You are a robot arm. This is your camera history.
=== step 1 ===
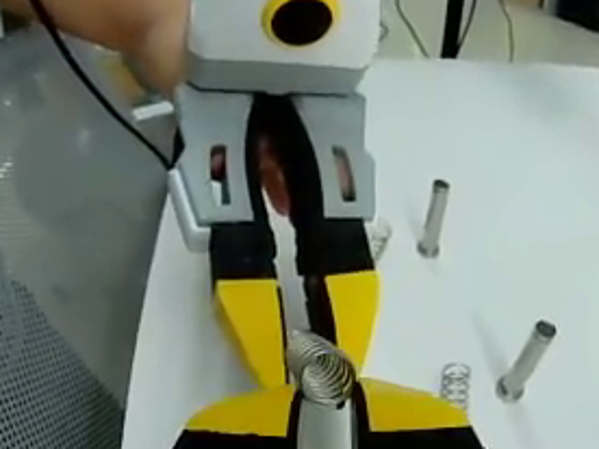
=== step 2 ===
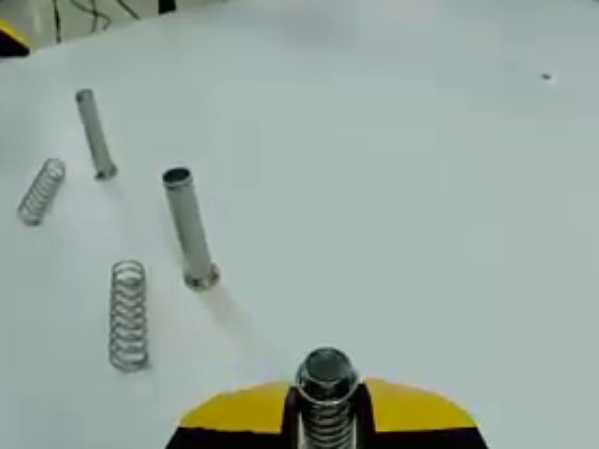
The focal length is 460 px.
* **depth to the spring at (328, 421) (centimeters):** 11.8
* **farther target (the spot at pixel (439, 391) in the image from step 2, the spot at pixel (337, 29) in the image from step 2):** spot at pixel (337, 29) in the image from step 2
